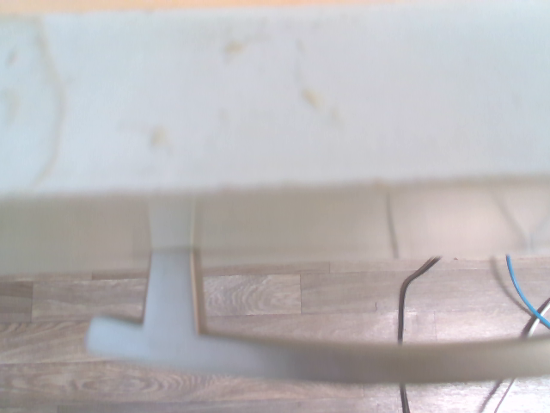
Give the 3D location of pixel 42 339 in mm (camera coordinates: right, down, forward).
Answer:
(-379, 223, 854)

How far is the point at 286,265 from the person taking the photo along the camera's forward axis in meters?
0.88

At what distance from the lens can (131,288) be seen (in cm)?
86.5

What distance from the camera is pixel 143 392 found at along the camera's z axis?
83.9 centimetres

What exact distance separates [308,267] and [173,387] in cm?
29.0

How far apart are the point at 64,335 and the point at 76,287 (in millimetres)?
78

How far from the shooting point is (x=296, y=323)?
857mm

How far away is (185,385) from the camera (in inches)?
33.10

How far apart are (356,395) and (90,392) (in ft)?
1.39

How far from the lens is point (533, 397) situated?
83.6 centimetres

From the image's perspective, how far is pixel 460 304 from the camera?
863mm

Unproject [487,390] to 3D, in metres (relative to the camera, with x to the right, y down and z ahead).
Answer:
(0.336, 0.300, 0.838)

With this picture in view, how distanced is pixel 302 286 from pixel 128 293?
0.946 feet

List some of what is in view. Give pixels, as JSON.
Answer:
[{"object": "curved silver handle", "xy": [326, 356]}]

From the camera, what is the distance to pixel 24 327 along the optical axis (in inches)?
33.76
